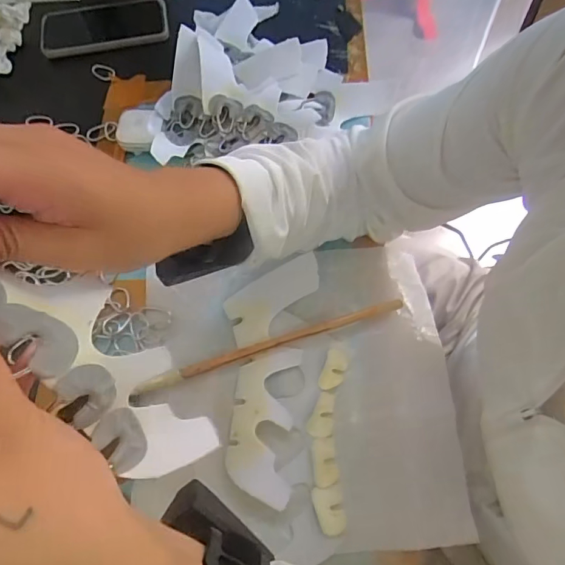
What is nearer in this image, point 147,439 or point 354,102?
point 147,439

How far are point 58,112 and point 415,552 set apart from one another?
2.181 feet

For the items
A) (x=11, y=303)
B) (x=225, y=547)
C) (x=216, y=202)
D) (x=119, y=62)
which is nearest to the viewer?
(x=11, y=303)

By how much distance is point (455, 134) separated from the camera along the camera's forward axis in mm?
309

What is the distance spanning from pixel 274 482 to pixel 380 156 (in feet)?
0.876

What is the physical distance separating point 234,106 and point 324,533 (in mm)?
420

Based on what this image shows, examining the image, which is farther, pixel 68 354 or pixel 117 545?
pixel 68 354

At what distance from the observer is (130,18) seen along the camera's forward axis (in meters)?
0.638

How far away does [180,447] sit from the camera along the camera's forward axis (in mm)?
250

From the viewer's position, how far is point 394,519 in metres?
0.348

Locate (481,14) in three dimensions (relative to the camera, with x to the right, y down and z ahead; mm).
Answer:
(458, -617, 1049)

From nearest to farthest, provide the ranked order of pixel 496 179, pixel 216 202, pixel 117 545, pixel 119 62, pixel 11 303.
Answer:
pixel 117 545, pixel 11 303, pixel 216 202, pixel 496 179, pixel 119 62

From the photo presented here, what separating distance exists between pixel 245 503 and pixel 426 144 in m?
0.302

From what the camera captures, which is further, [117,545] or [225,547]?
[225,547]

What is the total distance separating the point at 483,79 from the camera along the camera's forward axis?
29.3cm

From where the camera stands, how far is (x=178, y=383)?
0.396m

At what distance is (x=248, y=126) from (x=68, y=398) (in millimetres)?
373

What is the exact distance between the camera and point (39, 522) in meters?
0.152

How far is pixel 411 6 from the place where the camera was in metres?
1.083

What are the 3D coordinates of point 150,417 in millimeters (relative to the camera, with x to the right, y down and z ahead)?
(-70, 72, 243)

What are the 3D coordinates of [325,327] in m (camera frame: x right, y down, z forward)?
(0.038, 0.040, 0.406)

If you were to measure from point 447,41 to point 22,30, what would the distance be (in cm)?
96.5

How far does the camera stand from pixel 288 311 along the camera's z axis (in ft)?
1.387
